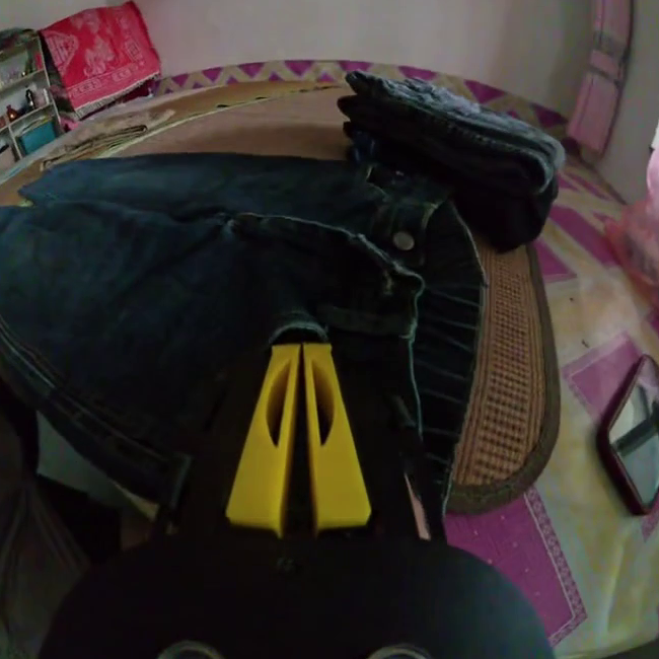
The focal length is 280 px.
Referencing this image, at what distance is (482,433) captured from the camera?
186 millimetres

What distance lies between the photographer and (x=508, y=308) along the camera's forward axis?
27.0 cm

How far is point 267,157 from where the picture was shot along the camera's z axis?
47.0cm

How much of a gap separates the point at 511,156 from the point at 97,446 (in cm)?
51.2

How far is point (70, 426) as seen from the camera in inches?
5.62

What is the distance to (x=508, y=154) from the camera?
295mm

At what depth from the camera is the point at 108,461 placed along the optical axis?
0.135 metres

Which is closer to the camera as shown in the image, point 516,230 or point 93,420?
point 93,420

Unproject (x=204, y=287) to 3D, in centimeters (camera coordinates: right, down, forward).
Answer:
(-10.8, -3.8, 23.3)

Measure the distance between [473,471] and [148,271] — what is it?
328 millimetres

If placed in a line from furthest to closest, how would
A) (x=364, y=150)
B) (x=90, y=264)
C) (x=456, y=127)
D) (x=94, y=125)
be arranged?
(x=94, y=125)
(x=364, y=150)
(x=456, y=127)
(x=90, y=264)

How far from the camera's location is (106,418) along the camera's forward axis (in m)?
0.156

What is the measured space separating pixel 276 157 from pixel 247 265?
341 millimetres

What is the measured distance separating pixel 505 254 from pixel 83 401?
474mm

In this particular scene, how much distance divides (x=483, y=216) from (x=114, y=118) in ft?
4.549

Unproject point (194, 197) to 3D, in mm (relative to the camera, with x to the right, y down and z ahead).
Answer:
(-191, -194, 363)

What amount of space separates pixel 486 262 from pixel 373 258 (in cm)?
18.2

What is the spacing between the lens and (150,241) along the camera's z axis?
0.272m

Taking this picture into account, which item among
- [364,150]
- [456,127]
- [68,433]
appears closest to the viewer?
[68,433]

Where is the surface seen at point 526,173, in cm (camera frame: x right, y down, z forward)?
(25.1, -19.6, 28.7)

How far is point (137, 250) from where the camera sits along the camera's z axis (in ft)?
0.870

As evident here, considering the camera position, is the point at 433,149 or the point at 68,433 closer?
the point at 68,433
